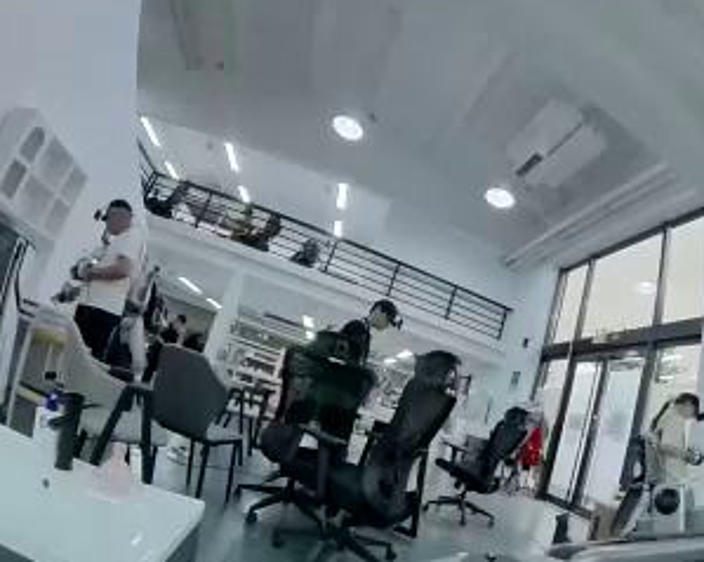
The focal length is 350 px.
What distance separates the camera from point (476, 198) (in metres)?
7.000

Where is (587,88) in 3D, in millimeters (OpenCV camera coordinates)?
(972, -968, 1386)

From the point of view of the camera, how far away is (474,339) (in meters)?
6.915

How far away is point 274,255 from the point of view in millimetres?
6952

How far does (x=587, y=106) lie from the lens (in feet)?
14.093

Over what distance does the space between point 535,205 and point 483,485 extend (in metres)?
5.605

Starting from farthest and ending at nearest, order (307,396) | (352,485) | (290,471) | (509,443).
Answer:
(509,443) → (307,396) → (290,471) → (352,485)

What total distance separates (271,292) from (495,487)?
18.032 ft

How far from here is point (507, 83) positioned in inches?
196.64

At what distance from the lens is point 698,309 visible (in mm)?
2963

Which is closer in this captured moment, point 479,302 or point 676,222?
point 676,222

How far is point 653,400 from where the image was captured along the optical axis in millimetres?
3130

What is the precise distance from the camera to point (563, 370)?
5104 millimetres

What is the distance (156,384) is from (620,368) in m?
5.243

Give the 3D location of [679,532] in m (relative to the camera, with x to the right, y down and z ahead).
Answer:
(0.171, 0.133, 0.103)

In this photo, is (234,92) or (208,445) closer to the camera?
(208,445)

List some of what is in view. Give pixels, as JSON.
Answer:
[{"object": "tiny bottle", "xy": [114, 473]}]

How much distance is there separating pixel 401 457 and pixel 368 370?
64.6 centimetres
